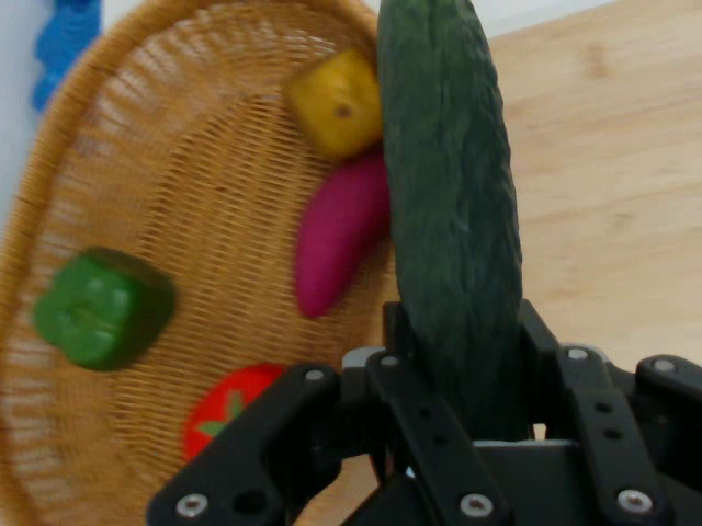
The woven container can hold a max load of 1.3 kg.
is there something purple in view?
Yes, there is.
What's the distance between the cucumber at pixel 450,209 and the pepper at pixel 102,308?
28.2 cm.
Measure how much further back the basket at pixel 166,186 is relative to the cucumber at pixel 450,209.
31.1 cm.
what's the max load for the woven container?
The woven container's max load is 1.3 kg.
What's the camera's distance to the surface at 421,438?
11.0 cm.
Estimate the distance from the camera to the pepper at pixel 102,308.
38.3 cm.
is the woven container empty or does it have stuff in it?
It has several items in it.
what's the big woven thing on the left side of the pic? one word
Basket
